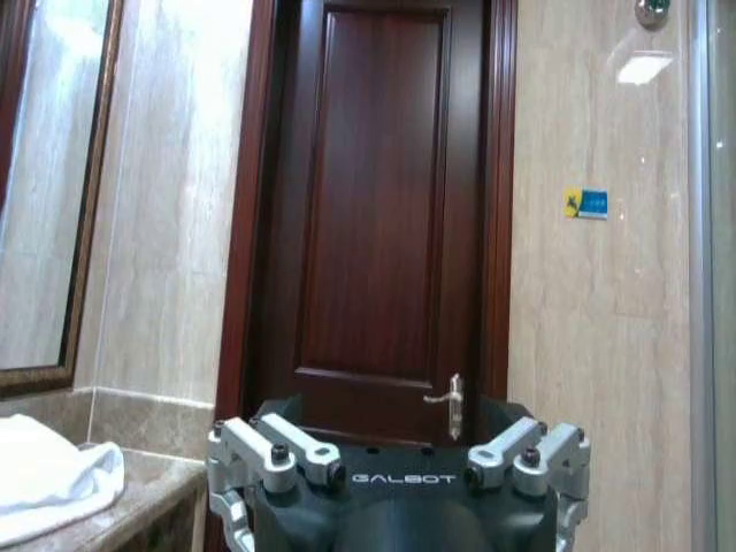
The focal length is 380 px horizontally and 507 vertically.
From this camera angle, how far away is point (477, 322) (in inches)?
44.16

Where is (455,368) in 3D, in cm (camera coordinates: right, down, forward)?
(25.5, 20.5, 115.8)

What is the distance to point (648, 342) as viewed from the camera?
1.032 metres

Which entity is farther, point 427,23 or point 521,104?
point 427,23

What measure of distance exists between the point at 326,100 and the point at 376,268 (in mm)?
469

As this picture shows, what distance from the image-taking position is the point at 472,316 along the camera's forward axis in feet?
3.846

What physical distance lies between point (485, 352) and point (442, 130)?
564 millimetres

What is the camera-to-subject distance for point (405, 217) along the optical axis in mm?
1218

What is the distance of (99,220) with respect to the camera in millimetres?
1149

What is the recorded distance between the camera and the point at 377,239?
47.86 inches

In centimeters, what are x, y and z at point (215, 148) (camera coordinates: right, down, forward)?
(-50.1, -31.3, 117.7)

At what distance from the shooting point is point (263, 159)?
1156mm

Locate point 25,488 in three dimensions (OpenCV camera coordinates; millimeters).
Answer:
(-659, 295, 704)

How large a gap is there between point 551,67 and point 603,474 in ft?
2.912

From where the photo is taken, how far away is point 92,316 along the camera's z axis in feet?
3.670

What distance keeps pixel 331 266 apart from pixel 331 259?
17 millimetres

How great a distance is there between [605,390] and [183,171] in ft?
4.401

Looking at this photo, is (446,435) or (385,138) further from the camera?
(385,138)

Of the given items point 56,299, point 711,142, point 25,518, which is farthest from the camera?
point 56,299

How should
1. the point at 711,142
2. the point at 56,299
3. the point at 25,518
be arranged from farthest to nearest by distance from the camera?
the point at 56,299, the point at 711,142, the point at 25,518

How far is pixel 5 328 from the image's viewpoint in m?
1.137

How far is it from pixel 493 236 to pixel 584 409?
1.426 feet

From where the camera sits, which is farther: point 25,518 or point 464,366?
point 464,366
